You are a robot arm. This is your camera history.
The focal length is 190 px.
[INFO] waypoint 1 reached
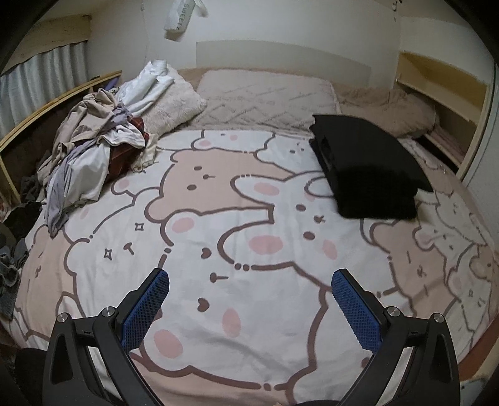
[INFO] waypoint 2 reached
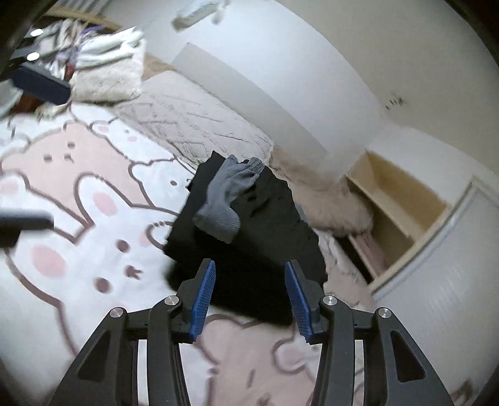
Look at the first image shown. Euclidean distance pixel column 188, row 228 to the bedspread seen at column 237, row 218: 11 cm.
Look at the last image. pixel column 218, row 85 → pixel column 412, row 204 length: 129 cm.
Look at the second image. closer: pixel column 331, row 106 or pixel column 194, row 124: Pixel column 194, row 124.
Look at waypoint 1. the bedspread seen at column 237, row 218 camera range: 40 cm.
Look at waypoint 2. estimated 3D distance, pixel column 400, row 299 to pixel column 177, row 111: 118 cm.
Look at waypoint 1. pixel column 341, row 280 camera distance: 10 cm.
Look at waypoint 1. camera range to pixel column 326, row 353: 22 cm.
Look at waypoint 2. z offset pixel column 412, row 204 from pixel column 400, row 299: 28 cm.
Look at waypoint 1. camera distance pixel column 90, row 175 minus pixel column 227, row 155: -18 cm.
